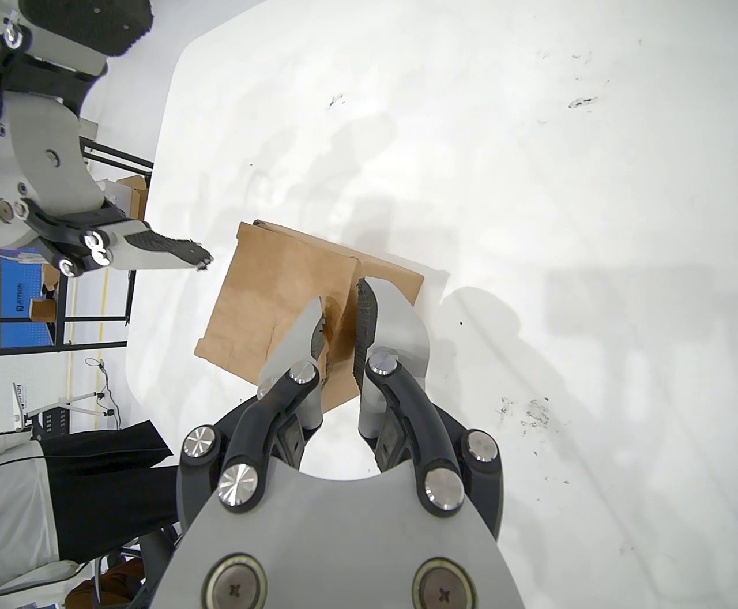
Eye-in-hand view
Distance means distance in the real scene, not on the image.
### Next, the distance between point column 145, row 90 and point column 655, row 365. Reply in plain English.
Straight-line distance, point column 145, row 90 to point column 655, row 365: 2.930 m.

### please estimate depth for point column 442, row 371
Answer in a sentence.
From the lens, point column 442, row 371 is about 0.172 m away.

### How far into the scene is point column 655, row 365, counting from the camera? Answer in a sentence.
Point column 655, row 365 sits 0.115 m from the camera.

### how about point column 61, row 219, is it farther than 0.19 m from the camera
no

### Measured from the camera, is point column 145, row 90 farther than point column 81, row 490?
yes

